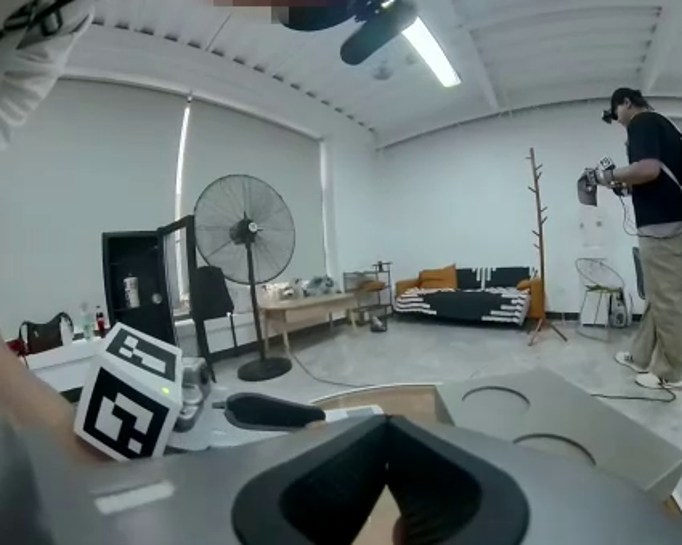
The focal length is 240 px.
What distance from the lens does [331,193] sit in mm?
3145

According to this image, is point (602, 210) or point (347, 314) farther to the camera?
point (347, 314)

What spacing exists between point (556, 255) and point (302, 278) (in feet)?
10.045

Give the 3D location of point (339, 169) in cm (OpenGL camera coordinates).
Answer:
(-5.0, 140.5, -322.8)

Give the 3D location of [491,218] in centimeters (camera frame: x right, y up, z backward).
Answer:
(186.3, 72.5, -265.5)

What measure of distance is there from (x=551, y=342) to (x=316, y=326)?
264.5 cm

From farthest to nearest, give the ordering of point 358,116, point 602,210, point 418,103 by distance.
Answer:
point 358,116 > point 418,103 > point 602,210

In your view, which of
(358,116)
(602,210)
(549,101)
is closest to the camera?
(602,210)

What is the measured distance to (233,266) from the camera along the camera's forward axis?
169.9 cm

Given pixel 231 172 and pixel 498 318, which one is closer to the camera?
pixel 498 318

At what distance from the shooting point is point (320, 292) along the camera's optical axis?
115.58 inches

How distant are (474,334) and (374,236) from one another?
2131 mm

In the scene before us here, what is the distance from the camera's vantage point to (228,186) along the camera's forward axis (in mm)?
1589

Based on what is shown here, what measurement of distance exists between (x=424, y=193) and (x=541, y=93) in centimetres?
203.3

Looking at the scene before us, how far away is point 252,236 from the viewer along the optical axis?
172.8 centimetres

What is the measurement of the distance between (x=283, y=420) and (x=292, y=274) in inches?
110.08

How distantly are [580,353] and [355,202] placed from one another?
314.8 cm

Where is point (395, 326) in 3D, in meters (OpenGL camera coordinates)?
(0.640, -0.639, -2.767)

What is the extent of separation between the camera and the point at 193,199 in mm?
2175

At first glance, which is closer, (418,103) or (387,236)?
(418,103)

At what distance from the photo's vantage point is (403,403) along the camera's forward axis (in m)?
0.441

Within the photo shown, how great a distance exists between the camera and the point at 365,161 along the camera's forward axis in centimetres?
357.0

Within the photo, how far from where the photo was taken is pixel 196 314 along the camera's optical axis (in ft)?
4.133
